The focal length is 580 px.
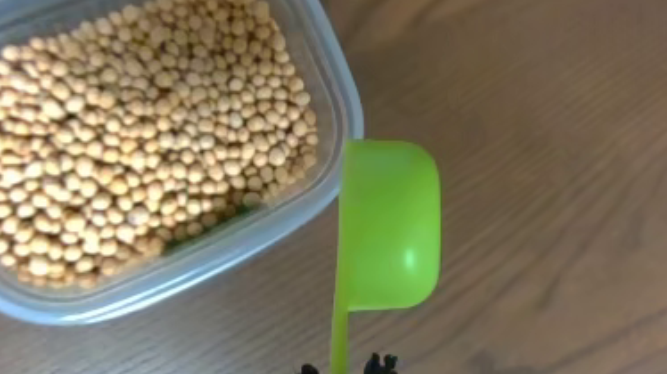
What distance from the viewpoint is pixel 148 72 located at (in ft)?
0.768

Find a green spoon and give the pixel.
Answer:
(389,234)

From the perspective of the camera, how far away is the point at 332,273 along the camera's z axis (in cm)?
30.7

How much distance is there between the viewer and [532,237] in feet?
1.125

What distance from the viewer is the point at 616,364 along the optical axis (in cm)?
35.8

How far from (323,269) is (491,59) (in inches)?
6.10

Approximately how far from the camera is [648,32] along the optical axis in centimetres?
37.3

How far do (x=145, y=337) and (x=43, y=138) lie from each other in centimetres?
11.1

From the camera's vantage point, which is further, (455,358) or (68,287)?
(455,358)

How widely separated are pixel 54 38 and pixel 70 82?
17 mm

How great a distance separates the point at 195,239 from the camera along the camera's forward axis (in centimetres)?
23.2

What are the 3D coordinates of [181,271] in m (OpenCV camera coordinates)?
(-0.057, 0.032, 0.216)

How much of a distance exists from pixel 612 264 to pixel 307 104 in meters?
0.229

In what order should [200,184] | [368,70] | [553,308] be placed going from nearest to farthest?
[200,184] → [368,70] → [553,308]

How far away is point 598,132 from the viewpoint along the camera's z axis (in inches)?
14.14

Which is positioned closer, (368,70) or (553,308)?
(368,70)

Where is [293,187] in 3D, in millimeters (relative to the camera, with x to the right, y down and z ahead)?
(-17, 1, 245)

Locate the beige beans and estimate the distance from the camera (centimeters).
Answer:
(120,125), 22.5 centimeters

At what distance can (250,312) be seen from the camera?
29.3 centimetres
